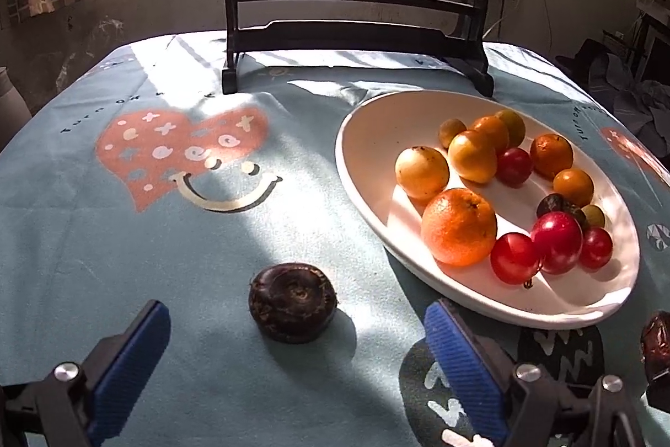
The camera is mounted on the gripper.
- Wiping the photo from its left edge toward its right edge, which gets reached sooner, the dark passion fruit located at [291, 299] or the red tomato located at [515, 262]?
- the dark passion fruit
- Using clock directions with 12 straight ahead, is the red tomato located at [515, 262] nearer 3 o'clock or 9 o'clock for someone behind the camera facing the same way?
- 3 o'clock
